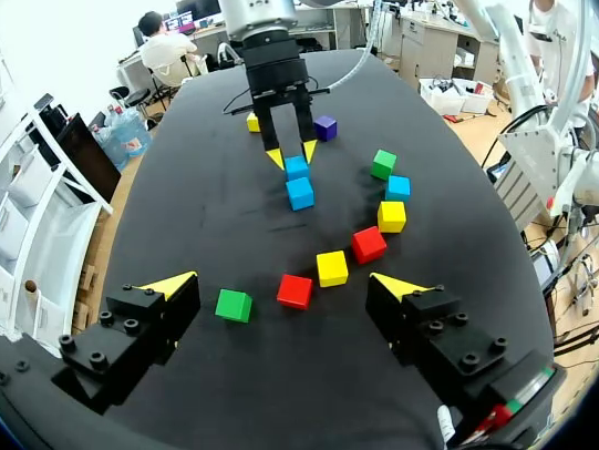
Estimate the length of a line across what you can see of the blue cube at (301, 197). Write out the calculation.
Physical span ≈ 3.9 cm
Edges: (297, 180), (304, 208)
Span in the image = √((304 - 297)² + (208 - 180)²) = 29 px
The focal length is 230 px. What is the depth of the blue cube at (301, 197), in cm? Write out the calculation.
Distance = focal length · physical span / span in the image = 230 · 3.9 / 29 = 30.9 cm
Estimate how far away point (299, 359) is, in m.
0.200
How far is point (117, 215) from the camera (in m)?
1.401
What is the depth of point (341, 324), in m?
0.219
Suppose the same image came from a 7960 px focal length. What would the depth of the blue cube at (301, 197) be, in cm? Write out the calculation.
Distance = focal length · physical span / span in the image = 7960 · 3.9 / 29 = 1070.5 cm
